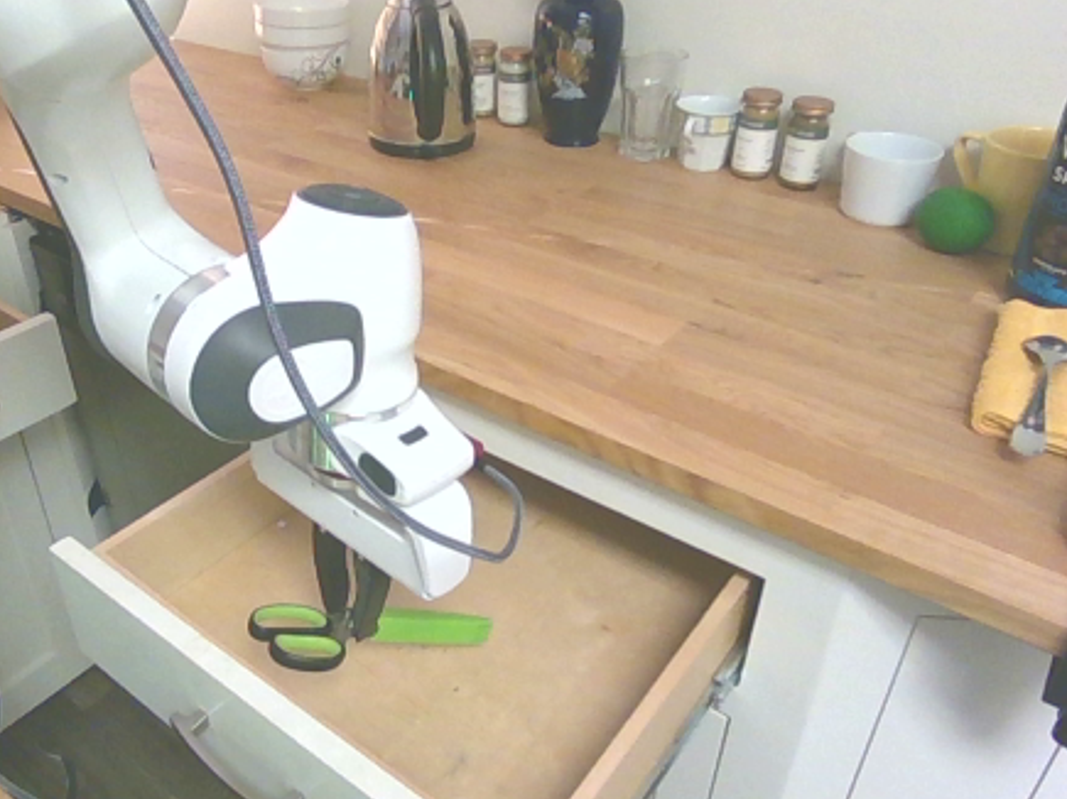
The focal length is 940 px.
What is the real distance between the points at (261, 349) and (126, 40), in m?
0.17
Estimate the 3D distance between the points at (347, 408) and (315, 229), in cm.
11.8
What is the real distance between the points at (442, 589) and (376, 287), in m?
0.20
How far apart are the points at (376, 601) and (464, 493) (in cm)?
14.3
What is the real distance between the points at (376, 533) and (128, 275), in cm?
23.3
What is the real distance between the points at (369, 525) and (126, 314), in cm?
21.5
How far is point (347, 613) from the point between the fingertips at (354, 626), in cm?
1.1
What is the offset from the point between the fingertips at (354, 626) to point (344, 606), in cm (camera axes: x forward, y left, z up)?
-0.2, 0.7, 1.6
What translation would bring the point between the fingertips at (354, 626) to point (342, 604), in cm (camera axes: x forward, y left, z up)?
-0.6, 0.9, 1.9
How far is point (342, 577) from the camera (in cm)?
71.7
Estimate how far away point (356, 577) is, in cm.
68.7
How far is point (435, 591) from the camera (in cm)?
61.2
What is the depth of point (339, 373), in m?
0.54
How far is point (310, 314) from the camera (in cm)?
52.2
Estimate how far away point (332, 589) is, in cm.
71.9
